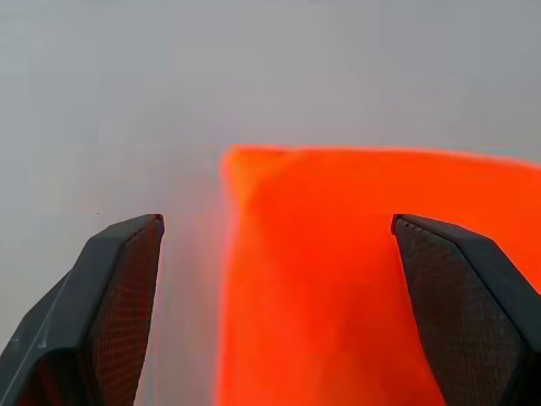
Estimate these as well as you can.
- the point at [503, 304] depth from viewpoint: 7cm
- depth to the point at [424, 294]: 9cm
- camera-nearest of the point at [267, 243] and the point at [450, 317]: the point at [450, 317]
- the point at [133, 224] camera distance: 9cm
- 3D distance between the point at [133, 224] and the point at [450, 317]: 6cm
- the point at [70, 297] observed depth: 6cm
